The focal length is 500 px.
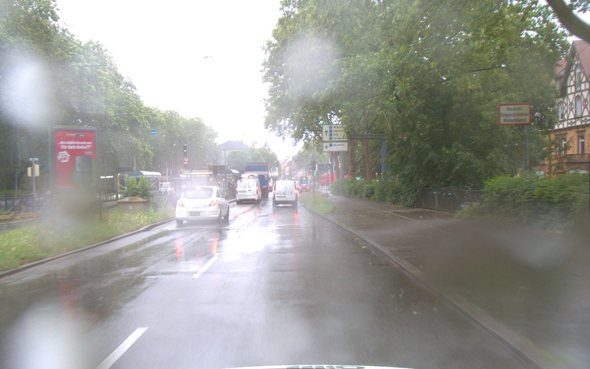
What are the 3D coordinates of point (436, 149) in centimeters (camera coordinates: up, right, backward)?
(157, 694, -2524)

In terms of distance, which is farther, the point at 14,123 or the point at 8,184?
the point at 8,184

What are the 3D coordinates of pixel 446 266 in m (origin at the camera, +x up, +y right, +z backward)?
(-1.45, 2.65, -8.93)

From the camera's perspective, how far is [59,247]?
1104 centimetres

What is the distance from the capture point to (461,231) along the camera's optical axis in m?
14.3

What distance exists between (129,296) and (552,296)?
556 centimetres

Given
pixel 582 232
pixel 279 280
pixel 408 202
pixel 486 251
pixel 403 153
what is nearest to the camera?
pixel 279 280

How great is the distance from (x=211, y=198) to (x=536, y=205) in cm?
1096

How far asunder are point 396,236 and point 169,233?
10.6 meters

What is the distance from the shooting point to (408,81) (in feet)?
71.6

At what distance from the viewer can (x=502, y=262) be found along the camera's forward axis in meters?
8.91

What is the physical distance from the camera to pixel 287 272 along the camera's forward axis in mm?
8742

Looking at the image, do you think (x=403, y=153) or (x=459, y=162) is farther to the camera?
(x=403, y=153)

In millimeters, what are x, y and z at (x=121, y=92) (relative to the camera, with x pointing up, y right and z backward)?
(11979, -25216, -70202)

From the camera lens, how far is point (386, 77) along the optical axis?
83.1 feet

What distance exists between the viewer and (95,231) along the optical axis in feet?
44.8

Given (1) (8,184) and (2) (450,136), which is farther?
(1) (8,184)

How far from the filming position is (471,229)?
14629 millimetres

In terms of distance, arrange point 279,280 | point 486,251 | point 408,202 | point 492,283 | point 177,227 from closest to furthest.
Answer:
point 492,283 → point 279,280 → point 486,251 → point 177,227 → point 408,202

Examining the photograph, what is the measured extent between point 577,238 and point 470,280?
18.3ft

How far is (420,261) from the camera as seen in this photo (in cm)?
944

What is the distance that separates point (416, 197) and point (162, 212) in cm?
1292

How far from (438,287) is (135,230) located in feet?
37.9
